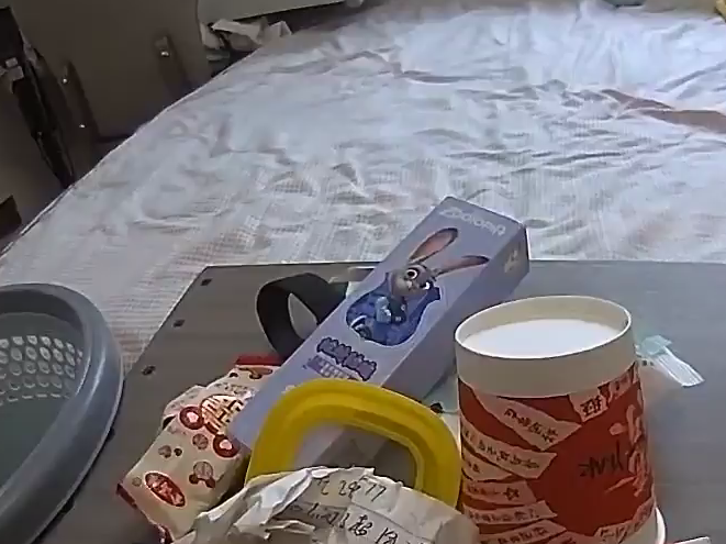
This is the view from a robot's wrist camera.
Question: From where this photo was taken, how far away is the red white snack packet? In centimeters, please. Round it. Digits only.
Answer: 26

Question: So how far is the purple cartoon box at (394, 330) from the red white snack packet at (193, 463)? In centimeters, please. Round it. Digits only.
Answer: 10

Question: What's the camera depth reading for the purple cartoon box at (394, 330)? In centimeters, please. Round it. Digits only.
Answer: 27

